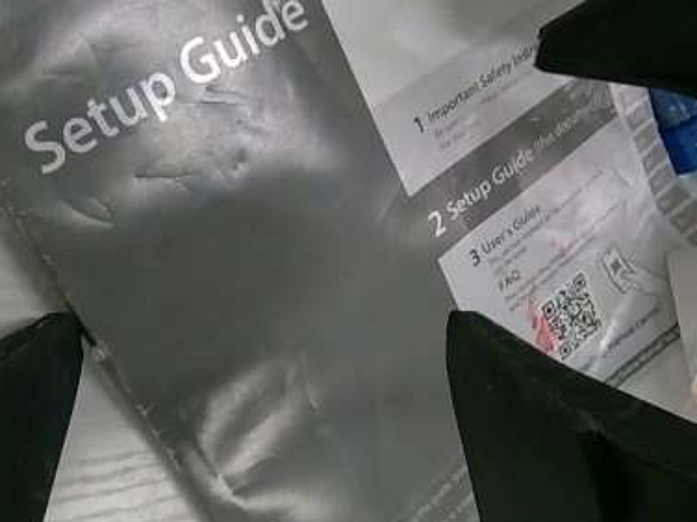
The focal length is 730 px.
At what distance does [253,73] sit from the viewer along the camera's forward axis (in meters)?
0.162

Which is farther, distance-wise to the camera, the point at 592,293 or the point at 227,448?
the point at 592,293

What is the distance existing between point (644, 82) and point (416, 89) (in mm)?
53

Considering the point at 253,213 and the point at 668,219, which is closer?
the point at 253,213

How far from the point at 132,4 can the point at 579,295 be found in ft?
0.496

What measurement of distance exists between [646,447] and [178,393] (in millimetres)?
106

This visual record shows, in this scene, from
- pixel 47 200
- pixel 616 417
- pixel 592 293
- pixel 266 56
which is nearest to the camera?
pixel 616 417

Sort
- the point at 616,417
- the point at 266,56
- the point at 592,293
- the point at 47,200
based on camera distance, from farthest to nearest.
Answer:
the point at 592,293 → the point at 266,56 → the point at 47,200 → the point at 616,417

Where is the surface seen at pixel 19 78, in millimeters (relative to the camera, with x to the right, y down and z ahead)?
(-63, -35, 133)

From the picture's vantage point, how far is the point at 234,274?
16.3 cm

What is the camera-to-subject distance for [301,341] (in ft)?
0.575

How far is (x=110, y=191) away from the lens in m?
0.146

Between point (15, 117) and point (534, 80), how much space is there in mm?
139

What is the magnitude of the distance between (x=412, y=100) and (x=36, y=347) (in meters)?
0.111

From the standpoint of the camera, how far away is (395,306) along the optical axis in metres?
0.188

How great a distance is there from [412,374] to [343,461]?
0.029 m

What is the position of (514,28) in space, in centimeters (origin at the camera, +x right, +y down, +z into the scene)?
(4.5, -6.4, 20.1)

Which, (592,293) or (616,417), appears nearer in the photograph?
(616,417)

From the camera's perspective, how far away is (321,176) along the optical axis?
0.173 m

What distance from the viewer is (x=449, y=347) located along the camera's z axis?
148 millimetres

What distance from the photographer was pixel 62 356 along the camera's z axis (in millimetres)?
137

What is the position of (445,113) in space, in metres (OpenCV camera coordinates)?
(0.025, -0.039, 0.192)

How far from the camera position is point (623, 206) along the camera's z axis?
0.232 metres
